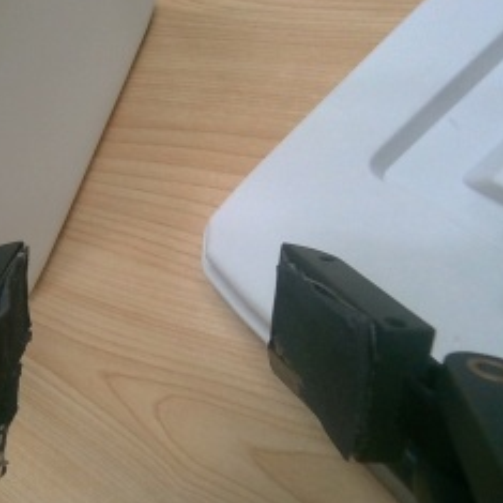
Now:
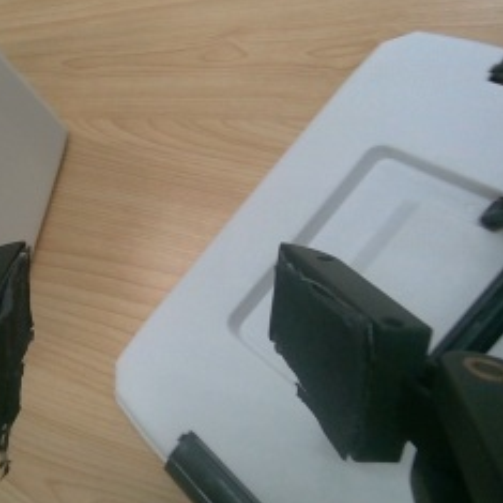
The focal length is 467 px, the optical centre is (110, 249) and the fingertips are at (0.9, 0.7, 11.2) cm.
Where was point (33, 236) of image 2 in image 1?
[104, 113]
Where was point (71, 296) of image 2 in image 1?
[148, 172]
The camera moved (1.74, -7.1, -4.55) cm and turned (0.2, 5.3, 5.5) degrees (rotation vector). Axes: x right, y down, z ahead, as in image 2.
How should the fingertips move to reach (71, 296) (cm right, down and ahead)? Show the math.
Match in image 1: (148, 172)
Lens distortion: small
Without the rotation = (148, 172) rotated by (-0.2, -5.3, -5.5) degrees = (97, 173)
Disparity in y = 173 - 296 = -123 px
Pixels from centre = 173 - 249 = -76 px
Depth = (focal length × move down - pixels from centre × move ahead) / disparity = (467 × (-7.1) - (-76) × (-4.55)) / (-123) = (-3315.7 - 345.8) / (-123) = -3661.5 / (-123) = 29.8 cm
Right of the camera = (x - centre x) × depth / focal length = (71 - 110) × 29.8 / 467 = -2.5 cm
Down from the camera = (y - centre y) × depth / focal length = (296 - 249) × 29.8 / 467 = 3.0 cm
From the fingertips = (right, down, depth) - fingertips = (-2.5, 3.0, 29.8) - (0.9, 0.7, 11.2) = (-3.4, 2.3, 18.6) cm
Between the fingers? no
